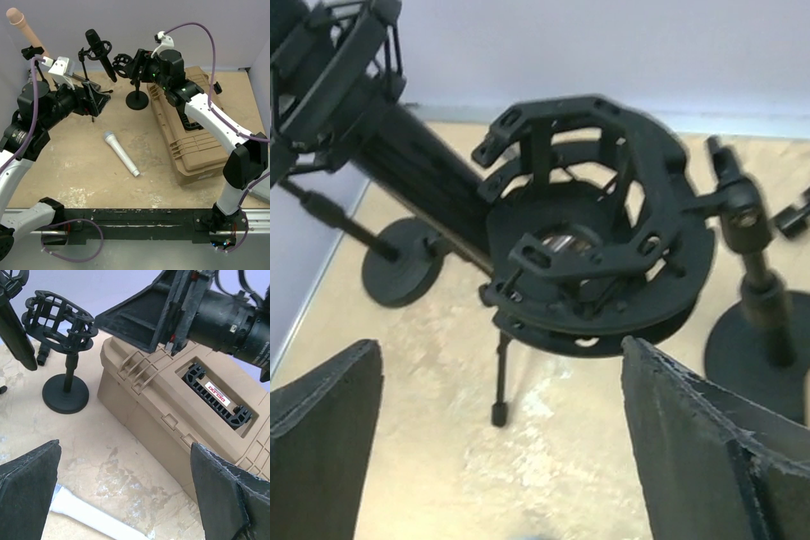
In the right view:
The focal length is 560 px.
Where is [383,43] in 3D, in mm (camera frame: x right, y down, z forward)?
(-55, -79, 192)

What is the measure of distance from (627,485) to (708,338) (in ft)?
0.42

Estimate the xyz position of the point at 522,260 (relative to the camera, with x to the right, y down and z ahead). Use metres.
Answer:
(-0.007, -0.003, 0.200)

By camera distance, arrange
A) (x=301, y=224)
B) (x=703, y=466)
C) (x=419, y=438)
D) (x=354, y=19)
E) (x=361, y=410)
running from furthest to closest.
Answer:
(x=301, y=224), (x=419, y=438), (x=354, y=19), (x=361, y=410), (x=703, y=466)

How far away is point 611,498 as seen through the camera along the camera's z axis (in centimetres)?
42.6

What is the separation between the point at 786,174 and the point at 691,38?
0.14m

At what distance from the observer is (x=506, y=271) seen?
208mm

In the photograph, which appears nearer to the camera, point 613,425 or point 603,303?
point 603,303

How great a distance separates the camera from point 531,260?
0.660 feet

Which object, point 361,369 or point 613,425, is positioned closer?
point 361,369

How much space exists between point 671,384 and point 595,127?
0.13 metres

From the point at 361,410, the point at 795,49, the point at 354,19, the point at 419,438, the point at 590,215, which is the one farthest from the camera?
the point at 419,438

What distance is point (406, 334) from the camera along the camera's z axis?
23.00 inches

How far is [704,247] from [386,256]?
456mm

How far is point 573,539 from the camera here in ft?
1.39

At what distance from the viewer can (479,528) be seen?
1.511ft

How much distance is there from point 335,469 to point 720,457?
0.07 meters

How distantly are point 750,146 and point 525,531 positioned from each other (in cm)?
37.9

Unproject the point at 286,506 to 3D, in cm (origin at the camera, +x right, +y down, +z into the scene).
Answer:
(-3.7, 3.5, 7.8)

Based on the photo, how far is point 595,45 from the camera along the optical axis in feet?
1.72

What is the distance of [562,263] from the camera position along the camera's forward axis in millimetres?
198

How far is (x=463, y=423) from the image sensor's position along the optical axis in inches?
20.04

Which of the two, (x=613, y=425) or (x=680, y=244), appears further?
(x=613, y=425)
